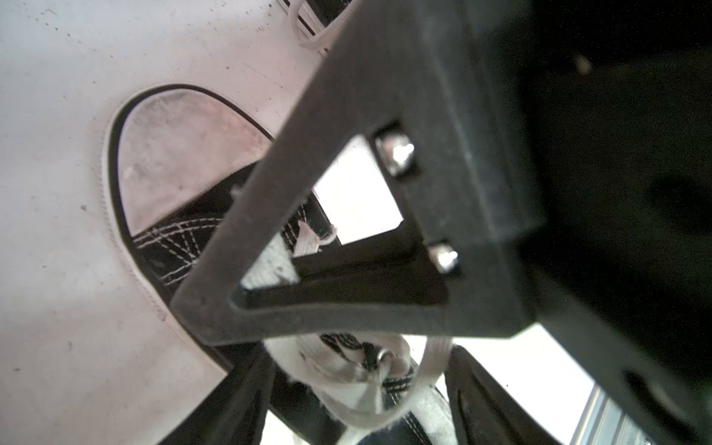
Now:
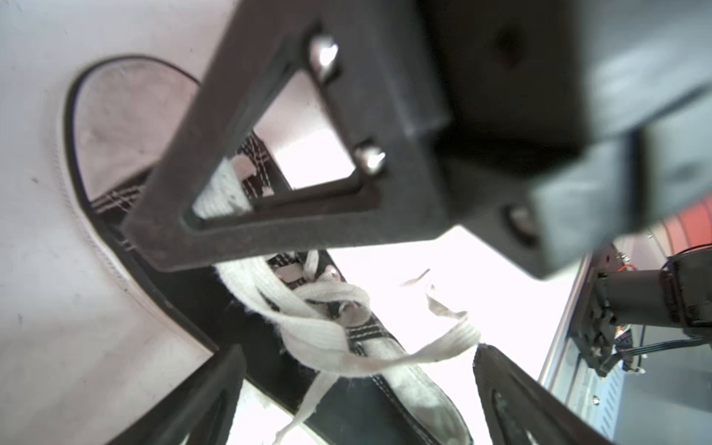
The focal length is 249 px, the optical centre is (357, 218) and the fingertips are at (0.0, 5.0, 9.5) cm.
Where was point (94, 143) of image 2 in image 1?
[136, 179]
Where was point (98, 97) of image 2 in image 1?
[140, 131]
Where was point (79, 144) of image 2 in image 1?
[122, 180]
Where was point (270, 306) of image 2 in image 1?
[310, 367]
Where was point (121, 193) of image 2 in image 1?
[161, 229]
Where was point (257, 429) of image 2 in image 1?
out of view
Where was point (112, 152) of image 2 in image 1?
[153, 188]
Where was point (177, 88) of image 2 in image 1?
[214, 117]
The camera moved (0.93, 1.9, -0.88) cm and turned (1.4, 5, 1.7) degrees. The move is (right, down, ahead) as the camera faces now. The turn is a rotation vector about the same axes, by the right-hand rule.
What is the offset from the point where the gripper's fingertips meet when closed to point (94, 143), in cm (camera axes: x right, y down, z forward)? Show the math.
Match in image 1: (136, 179)
Lens distortion: small
Without the rotation = (136, 179) rotated by (-1.4, -5, -1.7) degrees = (94, 190)
Disparity in y = 190 - 143 = 47 px
Pixels from centre = 190 - 218 = -28 px
Depth = (focal length * move down - pixels from centre * move ahead) / disparity = (249 * 1.9 - (-28) * (-0.88)) / 47 = (473.1 - 24.64) / 47 = 448.46 / 47 = 9.5 cm
Right of the camera: about -10.1 cm
Down from the camera: about -2.7 cm
From the fingertips = (right, down, depth) - fingertips = (-10.1, -2.7, 9.5) - (0.0, 5.0, 9.5) = (-10.1, -7.7, 0.0) cm
Between the fingers? no
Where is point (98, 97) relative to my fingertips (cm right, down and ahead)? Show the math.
Match in image 1: (140, 131)
Lens distortion: small
Without the rotation = (140, 131) rotated by (-1.4, -5, -1.7) degrees = (98, 138)
Disparity in y = 138 - 97 = 41 px
Pixels from centre = 138 - 218 = -80 px
Depth = (focal length * move down - pixels from centre * move ahead) / disparity = (249 * 1.9 - (-80) * (-0.88)) / 41 = (473.1 - 70.4) / 41 = 402.7 / 41 = 9.8 cm
Right of the camera: about -10.2 cm
Down from the camera: about -4.5 cm
From the fingertips = (right, down, depth) - fingertips = (-10.2, -4.5, 9.8) - (0.0, 5.0, 9.5) = (-10.2, -9.5, 0.3) cm
Between the fingers? no
